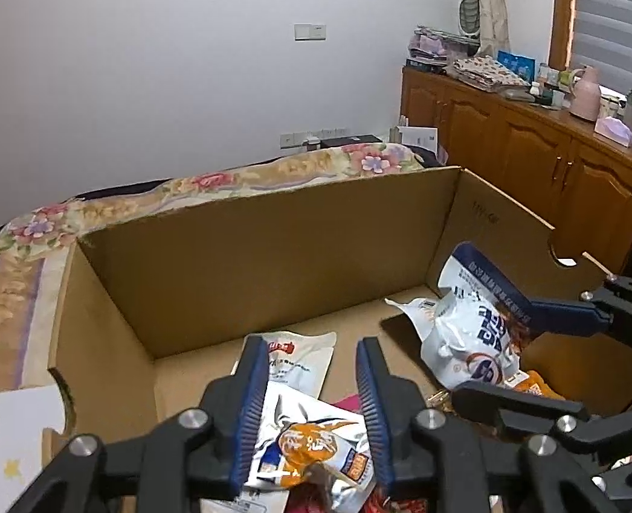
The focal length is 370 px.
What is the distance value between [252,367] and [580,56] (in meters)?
2.05

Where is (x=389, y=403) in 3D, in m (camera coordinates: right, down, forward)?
(0.018, 0.037, 0.086)

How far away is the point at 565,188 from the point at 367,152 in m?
0.80

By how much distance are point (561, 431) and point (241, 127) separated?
6.420ft

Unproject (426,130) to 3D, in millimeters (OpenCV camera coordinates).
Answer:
(606, -691, 1893)

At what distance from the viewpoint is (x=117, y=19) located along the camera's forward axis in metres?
1.25

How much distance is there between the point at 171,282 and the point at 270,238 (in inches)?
3.04

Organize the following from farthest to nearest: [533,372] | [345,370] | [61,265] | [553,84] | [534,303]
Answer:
[553,84]
[61,265]
[345,370]
[533,372]
[534,303]

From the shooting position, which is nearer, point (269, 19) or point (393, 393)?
point (393, 393)

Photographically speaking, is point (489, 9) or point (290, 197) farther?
point (489, 9)

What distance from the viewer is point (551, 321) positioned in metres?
0.16

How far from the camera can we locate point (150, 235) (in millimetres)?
222

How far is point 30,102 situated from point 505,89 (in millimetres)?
2239

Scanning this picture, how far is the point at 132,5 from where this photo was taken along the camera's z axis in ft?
4.08

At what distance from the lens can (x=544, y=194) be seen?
1301 mm

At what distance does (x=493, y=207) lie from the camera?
0.875 ft

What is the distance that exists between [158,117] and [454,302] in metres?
1.83

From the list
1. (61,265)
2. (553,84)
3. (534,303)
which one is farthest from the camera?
(553,84)

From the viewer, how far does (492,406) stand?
0.12m

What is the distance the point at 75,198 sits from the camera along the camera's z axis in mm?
1015

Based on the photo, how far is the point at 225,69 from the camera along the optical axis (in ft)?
5.33

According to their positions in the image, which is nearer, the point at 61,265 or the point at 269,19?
the point at 61,265

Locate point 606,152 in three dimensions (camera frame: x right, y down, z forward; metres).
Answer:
(1.026, -0.365, 0.973)
